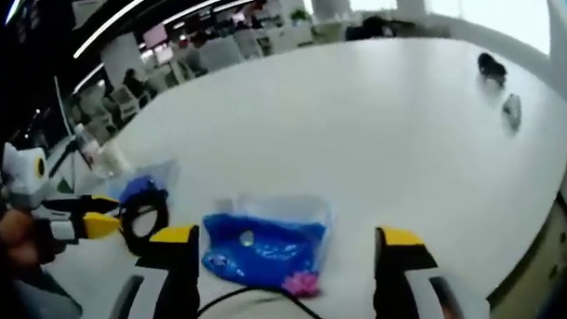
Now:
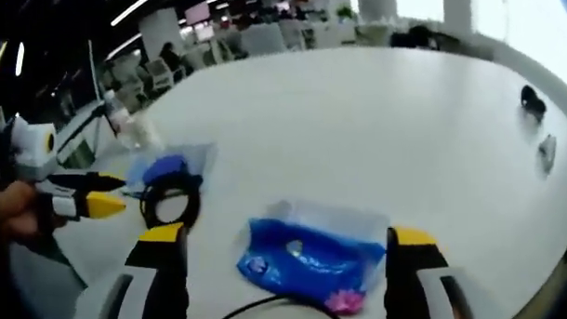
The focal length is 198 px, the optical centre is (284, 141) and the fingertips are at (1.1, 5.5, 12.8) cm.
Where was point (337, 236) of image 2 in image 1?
[282, 222]
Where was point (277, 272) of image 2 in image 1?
[235, 263]
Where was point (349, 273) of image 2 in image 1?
[300, 256]
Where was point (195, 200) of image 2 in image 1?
[163, 213]
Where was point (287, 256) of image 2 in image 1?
[242, 247]
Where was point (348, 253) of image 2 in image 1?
[294, 236]
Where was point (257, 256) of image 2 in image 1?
[217, 251]
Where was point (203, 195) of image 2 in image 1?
[170, 207]
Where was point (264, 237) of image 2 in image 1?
[219, 232]
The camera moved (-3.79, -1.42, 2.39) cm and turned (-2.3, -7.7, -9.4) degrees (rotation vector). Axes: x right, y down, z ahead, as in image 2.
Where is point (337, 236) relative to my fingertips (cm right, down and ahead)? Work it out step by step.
In image 1: (282, 222)
Lens distortion: too large to triangulate
Estimated depth ≈ 15.9 cm
Right of the camera ≈ 4.8 cm
Down from the camera ≈ 8.6 cm
From the fingertips = (right, down, depth) − fingertips = (4.8, 8.6, 15.9) − (1.1, 5.5, 12.8) = (3.7, 3.1, 3.1) cm
Is that point where the fingertips would close? no
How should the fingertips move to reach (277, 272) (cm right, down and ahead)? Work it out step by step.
In image 1: (235, 263)
Lens distortion: too large to triangulate
Estimated depth ≈ 15.7 cm
Right of the camera ≈ -0.7 cm
Down from the camera ≈ 12.4 cm
From the fingertips = (right, down, depth) − fingertips = (-0.7, 12.4, 15.7) − (1.1, 5.5, 12.8) = (-1.8, 6.9, 2.9) cm
Is that point where the fingertips would close? no
